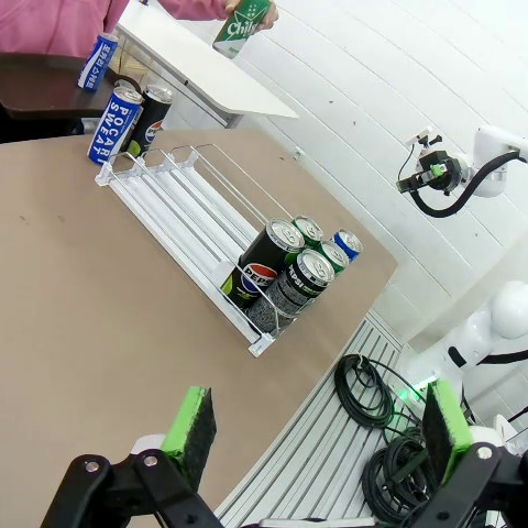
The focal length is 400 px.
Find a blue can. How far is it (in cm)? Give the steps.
Position in the image: (344, 239)
Opposite edges: (338, 231), (358, 254)
Apparent size = √((358 − 338)² + (254 − 231)²) = 30 px
Physical size ≈ 4.9 cm
Distance = focal length × physical size ÷ apparent size = 400 × 4.9 ÷ 30 = 65.3 cm
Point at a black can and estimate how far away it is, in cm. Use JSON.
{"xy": [276, 246], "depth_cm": 49.8}
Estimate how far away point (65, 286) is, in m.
0.439
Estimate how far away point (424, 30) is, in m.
1.550
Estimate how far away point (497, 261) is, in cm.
169.2
